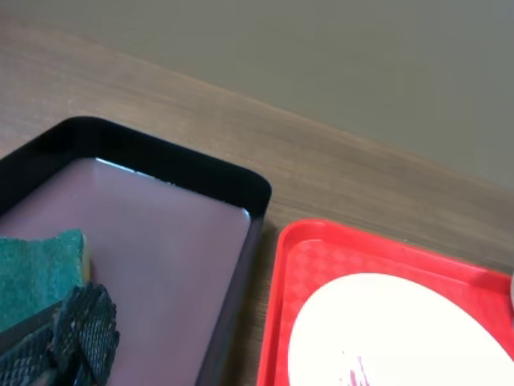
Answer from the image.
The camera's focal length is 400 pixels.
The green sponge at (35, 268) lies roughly 21.7 cm from the fingertips.
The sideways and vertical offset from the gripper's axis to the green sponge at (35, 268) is 16.5 cm to the left and 8.6 cm down.
